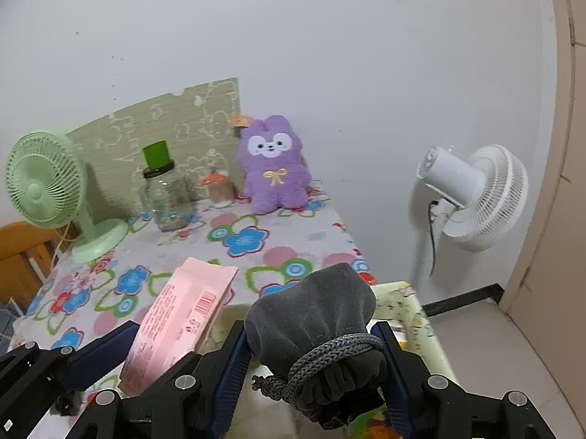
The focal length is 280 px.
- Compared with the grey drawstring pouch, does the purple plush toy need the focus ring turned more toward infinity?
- Yes.
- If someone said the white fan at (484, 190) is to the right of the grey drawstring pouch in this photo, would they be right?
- Yes.
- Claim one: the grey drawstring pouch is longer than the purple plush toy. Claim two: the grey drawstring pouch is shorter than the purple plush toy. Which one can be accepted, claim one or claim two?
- Claim two.
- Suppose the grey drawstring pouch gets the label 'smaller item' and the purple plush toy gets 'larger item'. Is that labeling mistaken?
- No.
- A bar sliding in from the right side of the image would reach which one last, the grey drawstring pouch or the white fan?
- The grey drawstring pouch.
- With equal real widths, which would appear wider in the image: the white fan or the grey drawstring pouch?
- The grey drawstring pouch.
